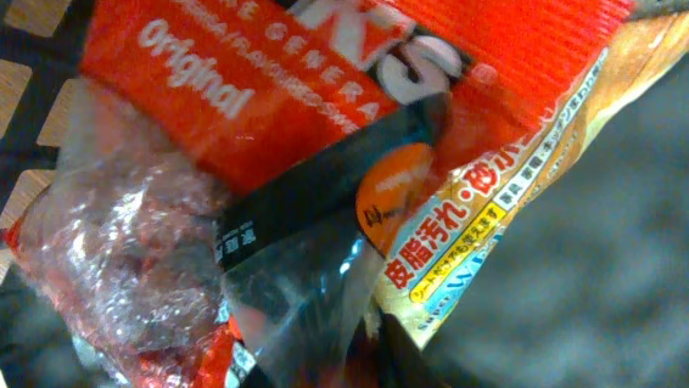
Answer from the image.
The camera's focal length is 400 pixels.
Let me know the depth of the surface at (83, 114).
roughly 10.2 cm
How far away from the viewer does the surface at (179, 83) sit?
roughly 9.5 cm
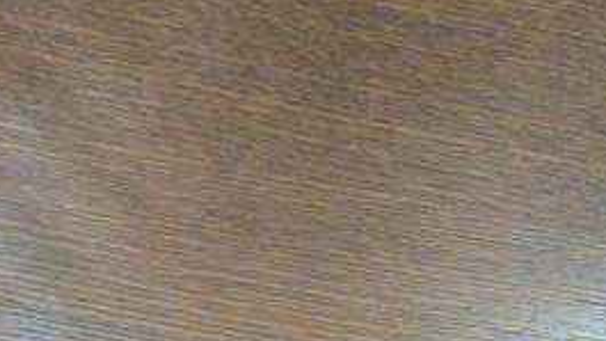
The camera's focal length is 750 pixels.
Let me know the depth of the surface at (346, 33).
roughly 18.1 cm
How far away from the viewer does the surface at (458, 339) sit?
roughly 20.4 cm
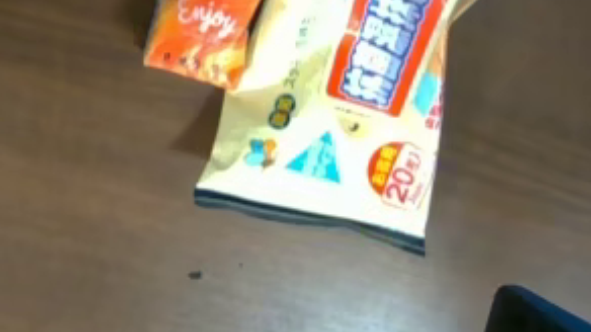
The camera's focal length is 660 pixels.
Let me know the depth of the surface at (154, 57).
roughly 32.3 cm
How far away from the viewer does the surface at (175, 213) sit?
roughly 38.0 cm
